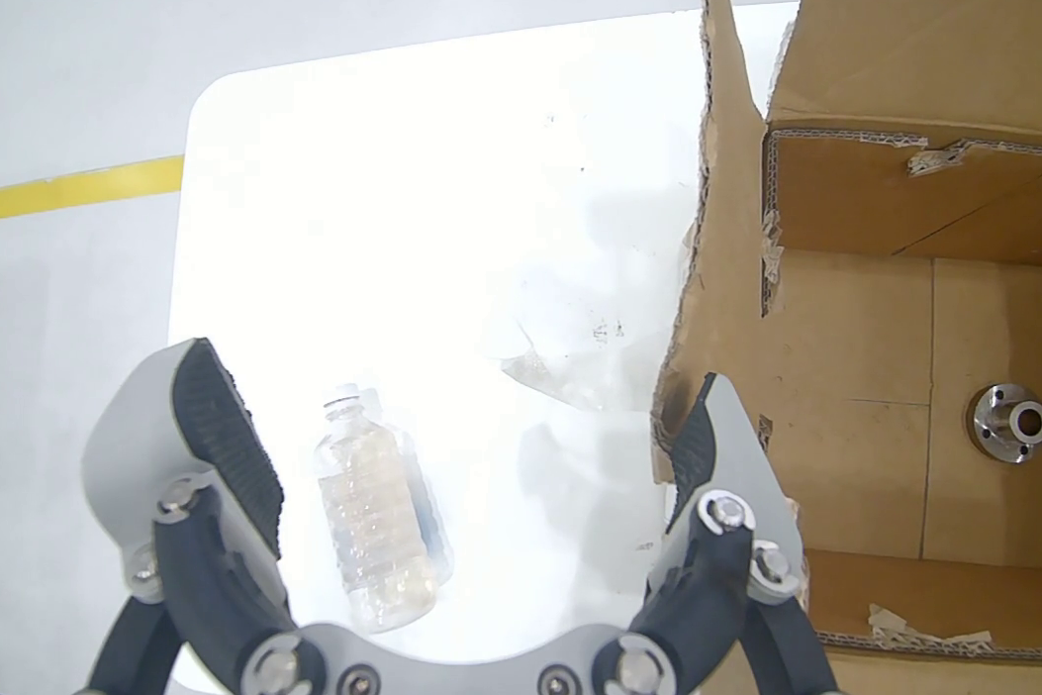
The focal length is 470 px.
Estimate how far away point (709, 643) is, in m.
0.069
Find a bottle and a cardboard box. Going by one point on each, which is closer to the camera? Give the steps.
Bottle: at (387, 569), depth: about 35.0 cm
Cardboard box: at (905, 44), depth: about 18.1 cm
Comparison: 18.1 < 35.0
Answer: cardboard box
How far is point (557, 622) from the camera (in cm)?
35.9
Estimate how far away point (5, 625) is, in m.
1.161
